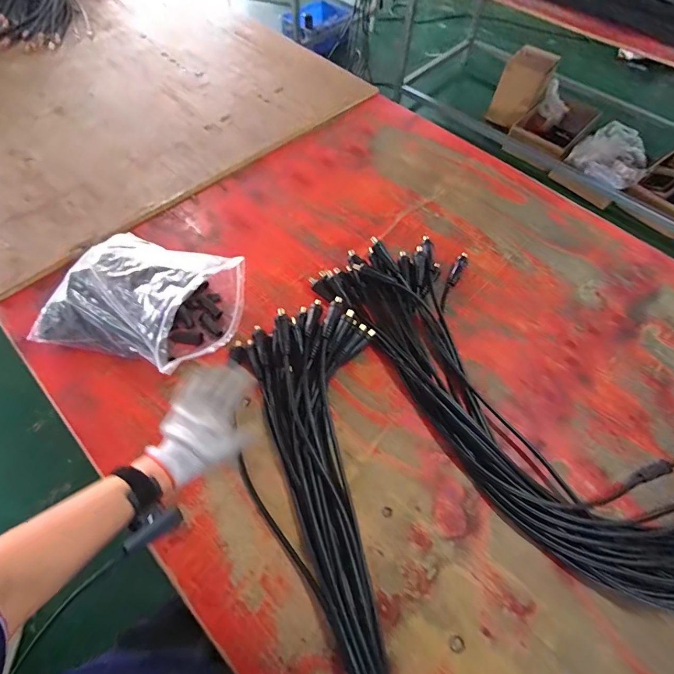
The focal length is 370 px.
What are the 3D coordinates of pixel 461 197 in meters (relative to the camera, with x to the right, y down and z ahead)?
(0.339, -0.381, 0.999)

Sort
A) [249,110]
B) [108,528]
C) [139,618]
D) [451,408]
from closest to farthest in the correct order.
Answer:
[108,528], [139,618], [451,408], [249,110]

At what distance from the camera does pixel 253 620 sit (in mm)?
530

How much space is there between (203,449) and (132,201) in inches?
28.70

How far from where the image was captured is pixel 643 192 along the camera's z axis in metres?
1.956

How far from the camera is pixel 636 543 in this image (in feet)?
1.903

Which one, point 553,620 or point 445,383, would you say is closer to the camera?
point 553,620

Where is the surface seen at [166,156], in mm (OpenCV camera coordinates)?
(-476, -505, 1021)

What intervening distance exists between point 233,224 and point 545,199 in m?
0.834

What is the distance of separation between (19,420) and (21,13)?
1.637 m

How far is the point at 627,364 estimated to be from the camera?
2.451ft

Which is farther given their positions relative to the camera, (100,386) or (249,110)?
(249,110)

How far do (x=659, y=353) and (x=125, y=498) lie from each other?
105.3cm

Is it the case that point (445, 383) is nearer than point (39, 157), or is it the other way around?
point (445, 383)

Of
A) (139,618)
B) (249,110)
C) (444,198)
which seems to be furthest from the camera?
(249,110)

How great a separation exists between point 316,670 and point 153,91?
1.536 metres

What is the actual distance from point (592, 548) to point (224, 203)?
1050 mm

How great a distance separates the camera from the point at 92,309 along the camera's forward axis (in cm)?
67.1

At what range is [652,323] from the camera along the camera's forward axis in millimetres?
809

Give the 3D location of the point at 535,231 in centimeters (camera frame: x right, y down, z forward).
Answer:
(50.9, -27.2, 93.8)

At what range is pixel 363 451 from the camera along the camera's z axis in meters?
0.652

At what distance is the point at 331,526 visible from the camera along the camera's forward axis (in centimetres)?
56.4

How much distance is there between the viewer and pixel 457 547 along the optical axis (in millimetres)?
580
